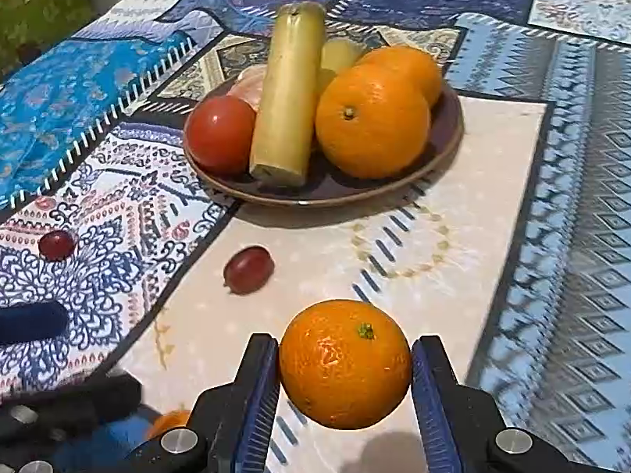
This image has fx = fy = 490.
Looking through the camera, which side of the red tomato located at x=221, y=133 does the small orange located at x=346, y=362 sit on, right or left?
right
With depth measured from the camera, does `depth(the small orange located at x=346, y=362) > depth(the red tomato located at x=221, y=133)` hold?
no
Viewing this photo the right way up, on which side of the small orange located at x=346, y=362 does the red tomato located at x=221, y=133 appear: left or right?
left
If the robot collected items in top-down order as shown in the photo, which of the banana or the small orange located at x=346, y=362 would be collected earlier?
the banana
